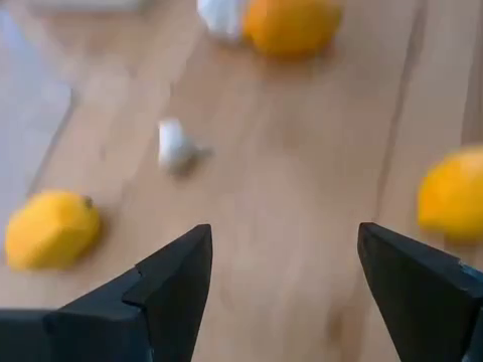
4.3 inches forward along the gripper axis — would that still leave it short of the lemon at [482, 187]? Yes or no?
no
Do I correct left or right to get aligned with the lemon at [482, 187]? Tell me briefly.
Hmm, right.
